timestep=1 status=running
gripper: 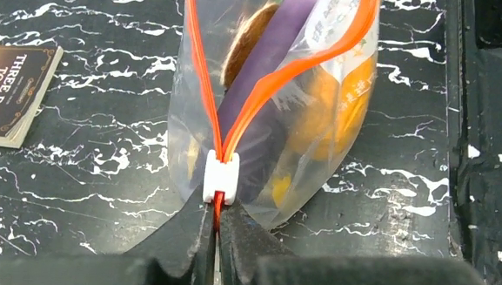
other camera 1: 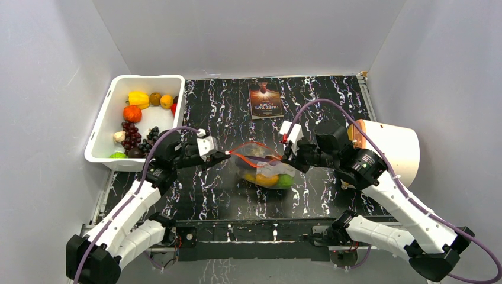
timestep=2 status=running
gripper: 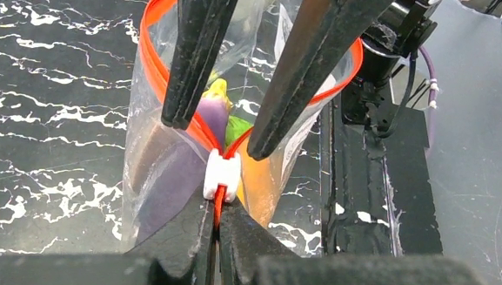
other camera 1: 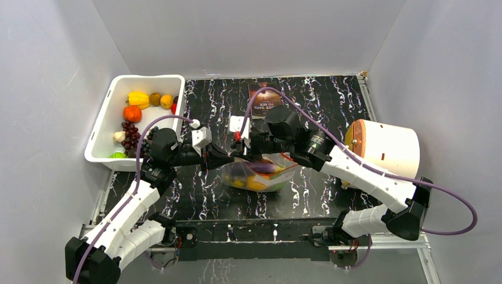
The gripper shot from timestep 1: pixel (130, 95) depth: 42.9 cm
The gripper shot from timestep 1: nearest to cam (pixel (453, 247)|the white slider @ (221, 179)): The white slider @ (221, 179)
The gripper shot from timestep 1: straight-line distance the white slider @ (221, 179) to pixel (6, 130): 38.7 cm
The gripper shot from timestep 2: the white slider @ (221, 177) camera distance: 11.3 cm
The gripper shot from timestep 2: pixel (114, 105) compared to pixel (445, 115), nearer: Pixel (114, 105)
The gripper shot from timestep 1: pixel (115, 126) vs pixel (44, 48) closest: Pixel (115, 126)
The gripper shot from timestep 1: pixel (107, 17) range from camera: 49.5 cm
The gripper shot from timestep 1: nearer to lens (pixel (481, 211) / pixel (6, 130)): Pixel (481, 211)
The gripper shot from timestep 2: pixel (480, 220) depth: 45.1 cm
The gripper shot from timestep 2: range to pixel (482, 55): 63.7 cm
